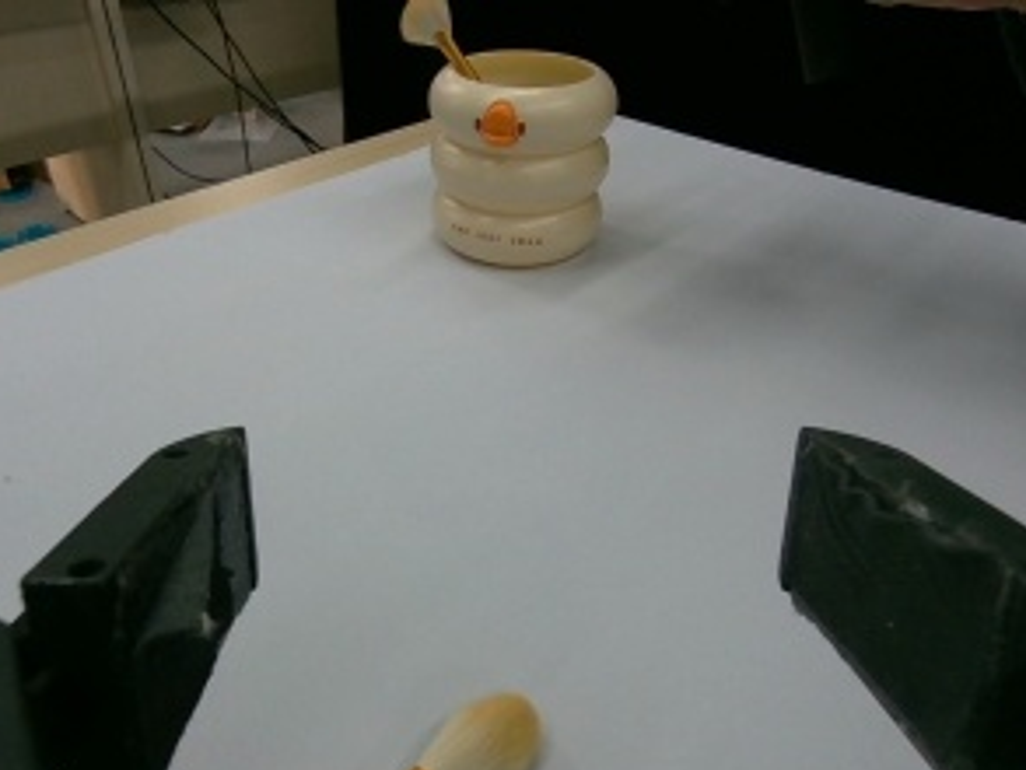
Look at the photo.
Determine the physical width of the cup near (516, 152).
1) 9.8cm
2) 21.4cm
1) 9.8cm
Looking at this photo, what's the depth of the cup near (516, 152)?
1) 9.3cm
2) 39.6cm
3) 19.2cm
2) 39.6cm
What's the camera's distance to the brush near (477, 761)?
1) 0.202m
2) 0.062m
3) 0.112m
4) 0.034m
1) 0.202m
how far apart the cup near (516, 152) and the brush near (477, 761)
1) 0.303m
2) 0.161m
1) 0.303m
